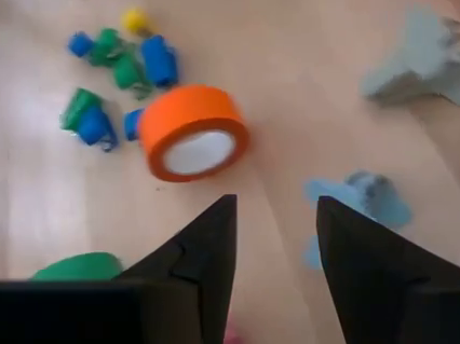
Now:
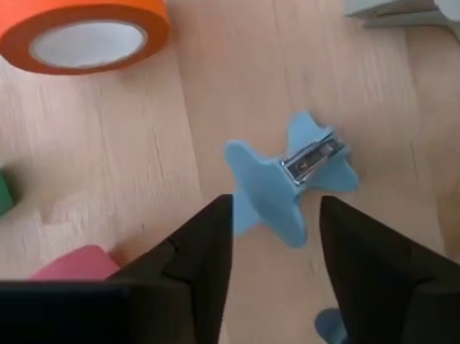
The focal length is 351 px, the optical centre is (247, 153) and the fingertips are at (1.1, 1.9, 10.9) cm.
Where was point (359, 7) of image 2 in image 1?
[371, 92]
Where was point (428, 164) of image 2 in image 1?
out of view
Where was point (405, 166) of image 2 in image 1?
[444, 192]
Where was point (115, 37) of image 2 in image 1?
[213, 146]
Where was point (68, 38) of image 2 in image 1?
[186, 150]
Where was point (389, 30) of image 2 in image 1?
[399, 105]
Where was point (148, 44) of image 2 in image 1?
[236, 147]
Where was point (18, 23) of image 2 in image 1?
[159, 140]
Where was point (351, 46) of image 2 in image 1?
[376, 122]
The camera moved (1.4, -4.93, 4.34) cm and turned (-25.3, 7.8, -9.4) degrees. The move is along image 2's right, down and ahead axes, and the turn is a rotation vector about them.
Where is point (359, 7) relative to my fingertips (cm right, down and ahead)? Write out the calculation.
Match in image 1: (371, 92)
Lens distortion: small
With the camera's turn undone = (371, 92) rotated by (25.3, -7.8, 9.4) degrees = (359, -64)
Parallax in y = -64 − 7 = -71 px
Pixels from centre = -64 − 153 = -217 px
Depth = (focal length × move down − pixels from centre × move ahead) / parallax = (351 × (-4.93) − (-217) × 4.34) / (-71) = (-1730.43 − (-941.78)) / (-71) = -788.65 / (-71) = 11.1 cm
Right of the camera = (x − centre x) × depth / focal length = (359 − 247) × 11.1 / 351 = 3.5 cm
Down from the camera = (y − centre y) × depth / focal length = (7 − 153) × 11.1 / 351 = -4.6 cm
From the fingertips = (right, down, depth) − fingertips = (3.5, -4.6, 11.1) − (1.1, 1.9, 10.9) = (2.4, -6.5, 0.2) cm
Would closing now pinch that exact spot? no
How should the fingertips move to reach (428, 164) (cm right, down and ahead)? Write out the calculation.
Match in image 1: out of view, so can't triangulate
Depth by eye ≈ 13.0 cm
Right of the camera = (x − centre x) × depth / focal length = (428 − 247) × 13.0 / 351 = 6.7 cm
Down from the camera = (y − centre y) × depth / focal length = (164 − 153) × 13.0 / 351 = 0.4 cm
From the fingertips = (right, down, depth) − fingertips = (6.7, 0.4, 13.0) − (1.1, 1.9, 10.9) = (5.6, -1.5, 2.1) cm
Would closing now pinch that exact spot? no
